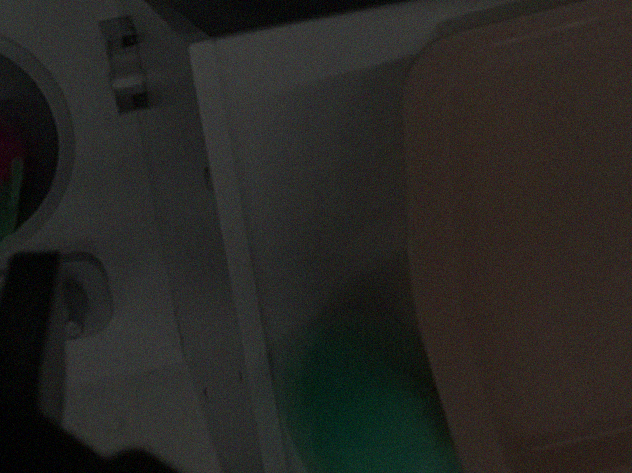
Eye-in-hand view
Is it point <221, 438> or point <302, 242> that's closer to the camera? Point <302, 242>
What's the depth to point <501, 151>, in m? 0.329 meters
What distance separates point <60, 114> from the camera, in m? 0.731 meters
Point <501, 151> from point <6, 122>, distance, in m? 0.498 meters
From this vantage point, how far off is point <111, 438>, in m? 1.309 meters
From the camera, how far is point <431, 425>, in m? 0.356 meters
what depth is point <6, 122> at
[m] 0.747 meters
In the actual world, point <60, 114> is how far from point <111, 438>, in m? 0.664 meters
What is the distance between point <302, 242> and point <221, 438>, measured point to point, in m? 0.235 meters
